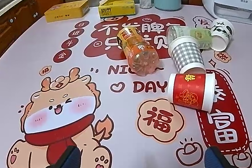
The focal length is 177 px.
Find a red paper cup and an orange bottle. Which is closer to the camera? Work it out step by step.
Red paper cup: pixel (191, 92), depth ≈ 27.8 cm
Orange bottle: pixel (139, 51), depth ≈ 33.9 cm
Comparison: 27.8 < 33.9
Answer: red paper cup
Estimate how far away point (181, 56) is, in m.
0.34
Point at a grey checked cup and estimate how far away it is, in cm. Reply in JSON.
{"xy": [186, 55], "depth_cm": 33.2}
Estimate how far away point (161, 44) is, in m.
0.46
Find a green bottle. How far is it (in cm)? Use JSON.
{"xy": [189, 36], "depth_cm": 35.4}
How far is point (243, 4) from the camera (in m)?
0.51
